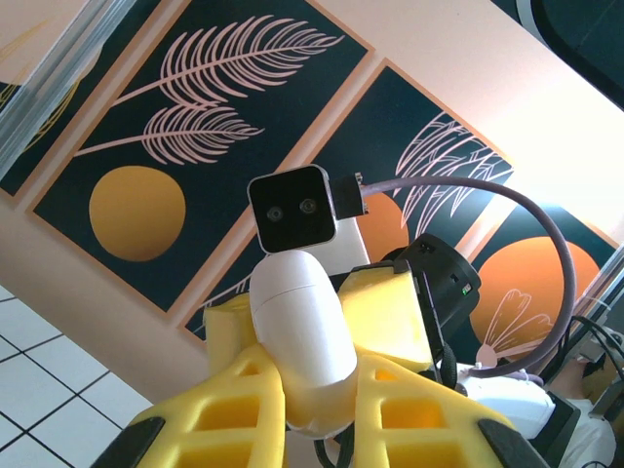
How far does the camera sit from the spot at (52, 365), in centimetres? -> 56.9
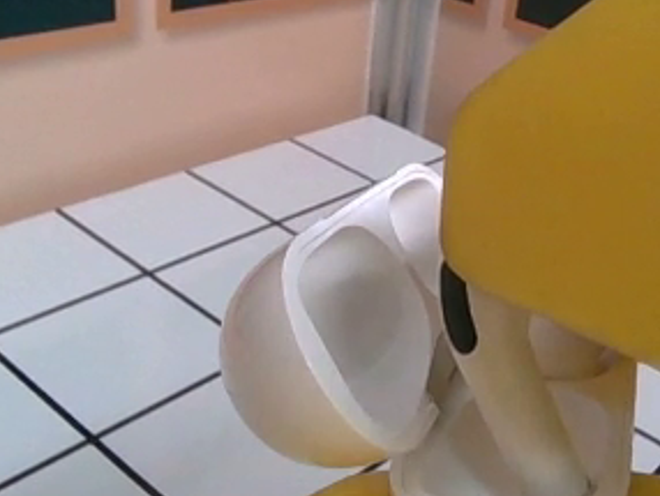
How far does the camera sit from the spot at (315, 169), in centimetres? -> 70.2
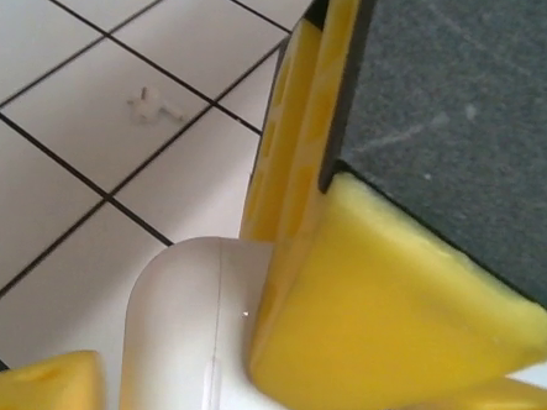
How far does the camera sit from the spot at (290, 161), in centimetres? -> 10.0
